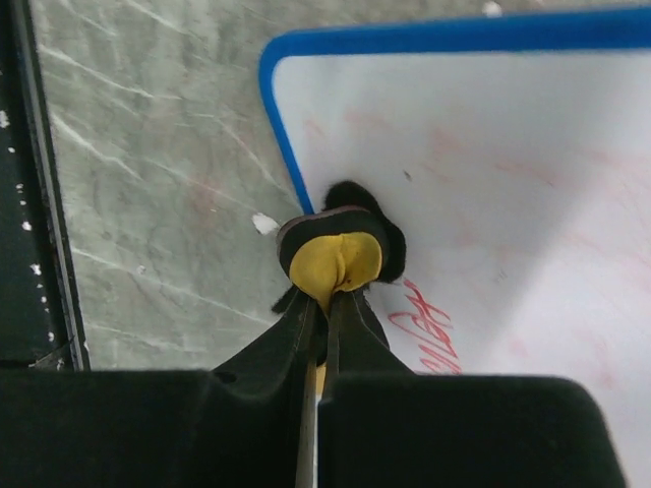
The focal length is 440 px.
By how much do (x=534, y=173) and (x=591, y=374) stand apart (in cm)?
6.3

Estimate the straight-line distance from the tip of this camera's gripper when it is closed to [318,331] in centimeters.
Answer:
4.3

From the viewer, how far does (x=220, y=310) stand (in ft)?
0.66

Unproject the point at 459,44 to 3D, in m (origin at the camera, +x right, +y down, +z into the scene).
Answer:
(0.031, -0.046, 0.099)

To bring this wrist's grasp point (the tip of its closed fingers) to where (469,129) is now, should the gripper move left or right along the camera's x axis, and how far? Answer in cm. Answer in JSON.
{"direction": "right", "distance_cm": 3.4}

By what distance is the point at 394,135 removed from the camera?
0.406 feet

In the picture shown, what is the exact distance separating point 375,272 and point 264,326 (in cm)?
9.0

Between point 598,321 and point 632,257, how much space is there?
22 mm

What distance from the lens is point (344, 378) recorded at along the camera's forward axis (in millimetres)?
34

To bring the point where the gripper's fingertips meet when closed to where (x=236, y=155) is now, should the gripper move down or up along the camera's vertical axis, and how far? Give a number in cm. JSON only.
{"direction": "up", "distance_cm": 5.0}

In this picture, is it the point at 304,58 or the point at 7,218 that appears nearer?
the point at 304,58

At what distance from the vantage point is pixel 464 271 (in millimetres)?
135

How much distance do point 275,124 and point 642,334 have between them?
0.12m

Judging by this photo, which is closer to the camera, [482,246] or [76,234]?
[482,246]

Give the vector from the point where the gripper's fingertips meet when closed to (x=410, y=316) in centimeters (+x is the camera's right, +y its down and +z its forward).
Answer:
(3.1, 0.9, 1.2)

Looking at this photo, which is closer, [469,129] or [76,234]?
[469,129]

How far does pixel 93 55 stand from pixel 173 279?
89 millimetres

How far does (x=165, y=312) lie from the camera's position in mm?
198

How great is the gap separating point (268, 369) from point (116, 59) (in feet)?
0.36

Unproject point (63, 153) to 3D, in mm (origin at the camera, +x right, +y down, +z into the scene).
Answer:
(-89, -31, 153)

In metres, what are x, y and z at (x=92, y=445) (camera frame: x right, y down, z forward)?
(-0.016, 0.014, 0.031)

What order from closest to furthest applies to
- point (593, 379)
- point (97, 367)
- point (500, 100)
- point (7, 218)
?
point (500, 100) → point (593, 379) → point (7, 218) → point (97, 367)

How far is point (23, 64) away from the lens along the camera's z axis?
136 mm

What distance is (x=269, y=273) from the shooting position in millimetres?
190

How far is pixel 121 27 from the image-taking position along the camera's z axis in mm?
132

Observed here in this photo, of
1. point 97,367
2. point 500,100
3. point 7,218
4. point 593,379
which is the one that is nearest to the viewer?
point 500,100

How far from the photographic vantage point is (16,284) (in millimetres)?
180
